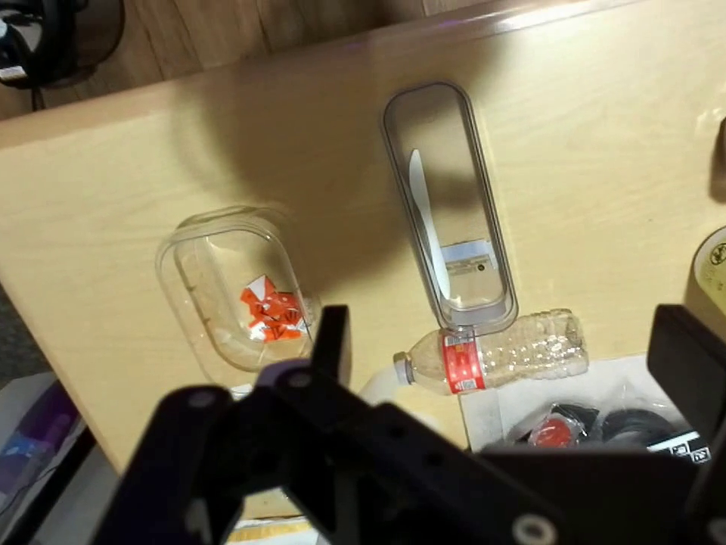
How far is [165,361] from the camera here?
0.686 meters

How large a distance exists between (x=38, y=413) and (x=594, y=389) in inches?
52.61

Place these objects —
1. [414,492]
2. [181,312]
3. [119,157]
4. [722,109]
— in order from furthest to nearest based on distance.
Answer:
1. [181,312]
2. [119,157]
3. [722,109]
4. [414,492]

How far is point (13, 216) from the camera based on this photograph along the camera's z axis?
2.040ft

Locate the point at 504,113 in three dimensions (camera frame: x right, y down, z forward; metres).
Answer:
(0.131, -0.147, 0.503)

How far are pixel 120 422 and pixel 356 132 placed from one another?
49.6 centimetres

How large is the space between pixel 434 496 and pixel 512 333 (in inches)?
20.62

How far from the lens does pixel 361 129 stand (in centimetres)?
52.9

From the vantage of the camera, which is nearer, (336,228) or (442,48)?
(442,48)

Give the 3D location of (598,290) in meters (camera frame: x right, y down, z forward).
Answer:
(0.249, 0.019, 0.570)

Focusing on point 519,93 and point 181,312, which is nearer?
point 519,93

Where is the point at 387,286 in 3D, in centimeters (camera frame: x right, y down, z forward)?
(2.7, 1.5, 60.3)

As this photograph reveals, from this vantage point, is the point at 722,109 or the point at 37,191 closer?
the point at 722,109

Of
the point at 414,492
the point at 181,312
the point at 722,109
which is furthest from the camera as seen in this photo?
the point at 181,312

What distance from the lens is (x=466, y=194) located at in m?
0.540

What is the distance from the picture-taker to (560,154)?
51.3cm

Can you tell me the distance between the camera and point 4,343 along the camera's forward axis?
3.567ft

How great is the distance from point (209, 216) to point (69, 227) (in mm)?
158

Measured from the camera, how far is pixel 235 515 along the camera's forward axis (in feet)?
0.372

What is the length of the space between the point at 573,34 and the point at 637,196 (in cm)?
16.6

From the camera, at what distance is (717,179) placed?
0.503 m

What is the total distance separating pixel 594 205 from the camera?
530mm

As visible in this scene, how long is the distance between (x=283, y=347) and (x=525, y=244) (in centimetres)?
30.0
